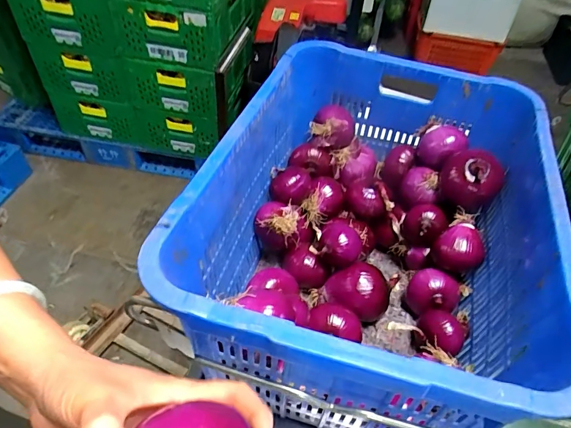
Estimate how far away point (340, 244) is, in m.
0.64
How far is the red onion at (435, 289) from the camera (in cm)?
69.2
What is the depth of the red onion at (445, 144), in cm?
73.4
